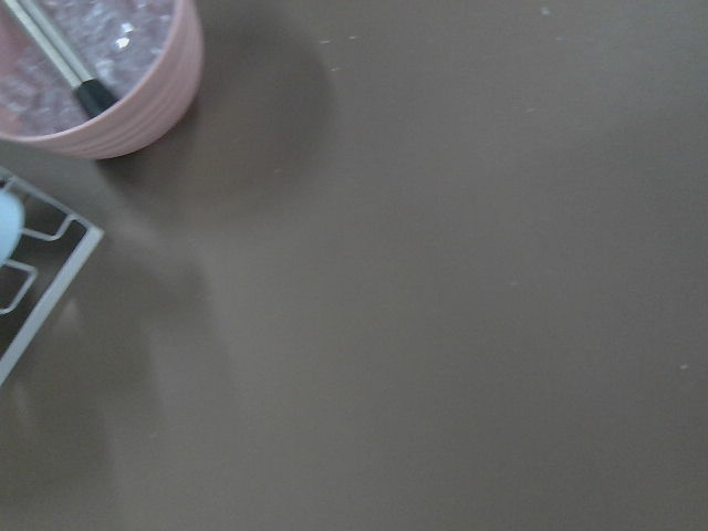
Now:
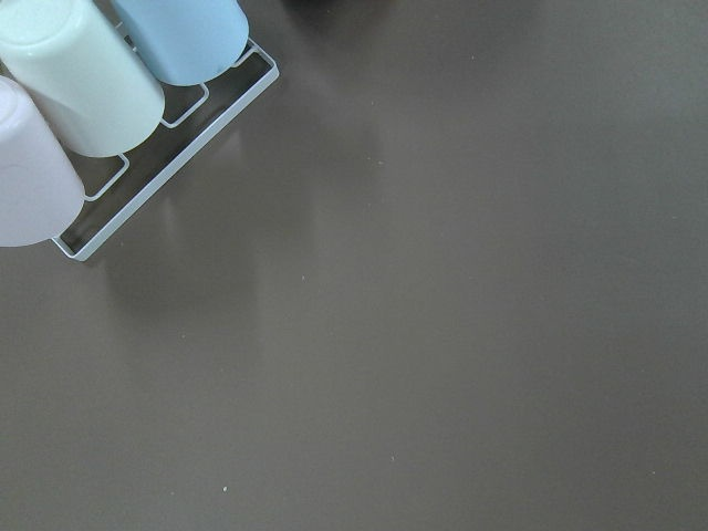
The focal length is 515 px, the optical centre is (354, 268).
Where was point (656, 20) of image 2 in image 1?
[610, 49]
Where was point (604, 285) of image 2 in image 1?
[572, 304]
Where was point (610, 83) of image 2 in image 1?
[569, 110]
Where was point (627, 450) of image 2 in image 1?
[603, 463]
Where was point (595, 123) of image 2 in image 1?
[557, 149]
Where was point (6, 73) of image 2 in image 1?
out of view
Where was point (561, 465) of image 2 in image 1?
[539, 480]
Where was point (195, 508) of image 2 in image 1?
out of view
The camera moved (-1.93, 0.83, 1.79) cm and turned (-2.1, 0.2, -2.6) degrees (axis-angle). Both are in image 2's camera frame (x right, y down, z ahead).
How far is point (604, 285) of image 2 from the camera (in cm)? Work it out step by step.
Same point in image 1: (572, 304)
Lens distortion: small
Corrected for the turn = (572, 304) rotated by (2.1, -0.2, 2.6) degrees = (568, 295)
Parallax in x = 568 - 604 = -36 px
Pixels from centre = 568 - 354 = 214 px
Depth = (focal length * move right - pixels from centre * move ahead) / parallax = (515 * (-1.93) - 214 * 1.79) / (-36) = (-993.95 - 383.06) / (-36) = -1377.01 / (-36) = 38.3 cm
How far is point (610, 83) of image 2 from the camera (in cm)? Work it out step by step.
Same point in image 1: (569, 110)
Lens distortion: small
Corrected for the turn = (569, 110) rotated by (2.1, -0.2, 2.6) degrees = (577, 99)
Parallax in x = 577 - 610 = -33 px
Pixels from centre = 577 - 354 = 223 px
Depth = (focal length * move right - pixels from centre * move ahead) / parallax = (515 * (-1.93) - 223 * 1.79) / (-33) = (-993.95 - 399.17) / (-33) = -1393.12 / (-33) = 42.2 cm
